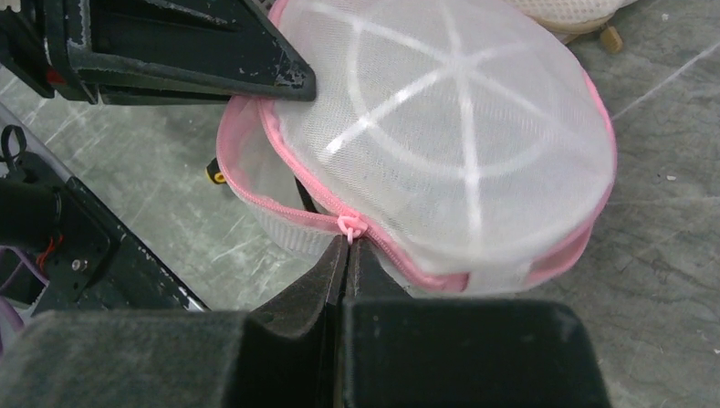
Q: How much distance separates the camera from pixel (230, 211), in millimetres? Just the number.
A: 340
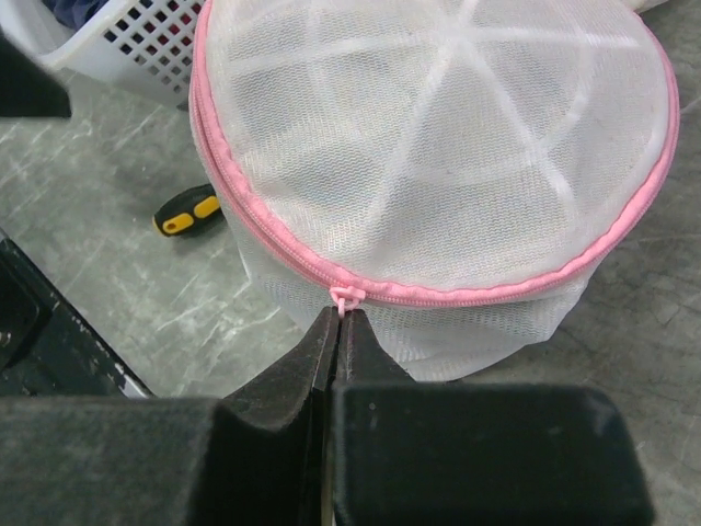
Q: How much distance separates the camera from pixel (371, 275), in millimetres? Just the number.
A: 144
